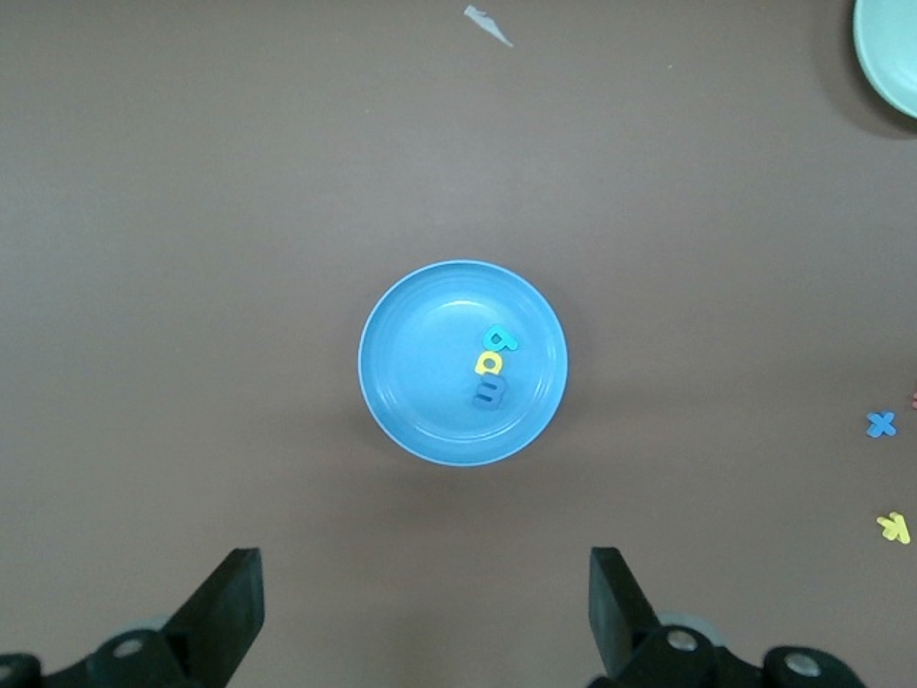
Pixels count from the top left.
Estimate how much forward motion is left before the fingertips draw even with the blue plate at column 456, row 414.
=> 15.1 in
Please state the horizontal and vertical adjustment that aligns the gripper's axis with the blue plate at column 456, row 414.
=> right: 0.1 in, down: 1.4 in
